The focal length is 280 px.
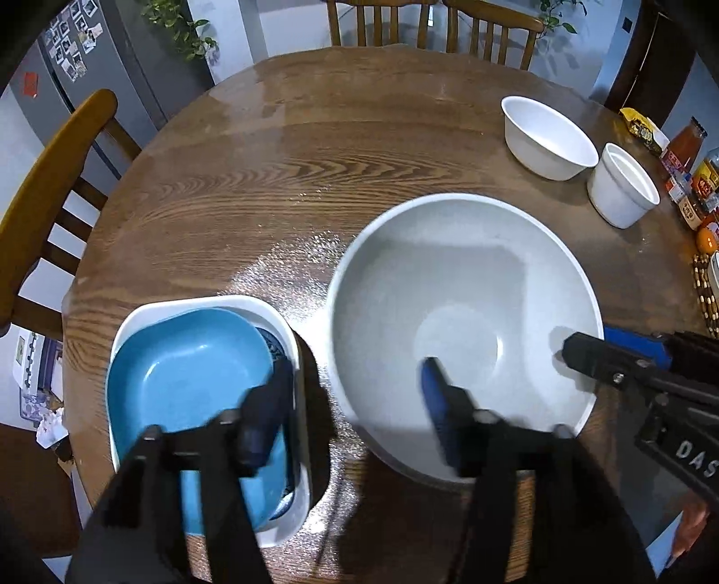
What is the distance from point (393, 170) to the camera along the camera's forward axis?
0.21 m

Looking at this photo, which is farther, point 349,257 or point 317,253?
point 317,253

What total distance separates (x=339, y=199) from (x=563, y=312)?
172 millimetres

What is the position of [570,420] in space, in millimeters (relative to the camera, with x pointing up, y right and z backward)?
(-60, 99, -92)

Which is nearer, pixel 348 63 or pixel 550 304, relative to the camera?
pixel 550 304

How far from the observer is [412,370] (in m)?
0.14

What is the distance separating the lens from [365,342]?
0.13 meters

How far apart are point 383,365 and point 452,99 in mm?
330

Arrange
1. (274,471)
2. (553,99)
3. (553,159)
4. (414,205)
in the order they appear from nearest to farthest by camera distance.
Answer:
(274,471), (414,205), (553,159), (553,99)

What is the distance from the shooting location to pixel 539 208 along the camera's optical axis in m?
0.20

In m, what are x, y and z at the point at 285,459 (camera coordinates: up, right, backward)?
(-0.072, -0.033, -0.101)

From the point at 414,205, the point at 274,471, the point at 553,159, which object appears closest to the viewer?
the point at 274,471

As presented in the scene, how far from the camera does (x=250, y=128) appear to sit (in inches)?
10.06

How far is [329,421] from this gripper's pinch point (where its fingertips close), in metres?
0.04

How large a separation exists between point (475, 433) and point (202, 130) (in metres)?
0.40

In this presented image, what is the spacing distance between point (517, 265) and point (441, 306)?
0.05 m

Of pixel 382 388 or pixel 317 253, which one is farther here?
pixel 317 253

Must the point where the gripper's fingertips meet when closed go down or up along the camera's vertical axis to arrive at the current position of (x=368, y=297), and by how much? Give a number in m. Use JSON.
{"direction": "up", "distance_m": 0.033}

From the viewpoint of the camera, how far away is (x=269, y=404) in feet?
0.28

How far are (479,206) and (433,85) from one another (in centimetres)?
29.1

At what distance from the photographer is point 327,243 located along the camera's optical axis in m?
0.19

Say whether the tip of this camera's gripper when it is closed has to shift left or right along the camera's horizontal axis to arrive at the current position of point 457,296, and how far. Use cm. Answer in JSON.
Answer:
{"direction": "right", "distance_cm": 5.7}

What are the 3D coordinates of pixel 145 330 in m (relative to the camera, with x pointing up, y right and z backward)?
(-0.023, -0.129, -0.127)

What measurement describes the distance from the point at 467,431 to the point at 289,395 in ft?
0.21

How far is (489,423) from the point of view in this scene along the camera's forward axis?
71 millimetres

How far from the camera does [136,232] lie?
0.672ft

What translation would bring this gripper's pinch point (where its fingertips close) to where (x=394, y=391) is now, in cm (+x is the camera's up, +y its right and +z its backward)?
(-1.4, 1.7, 0.0)
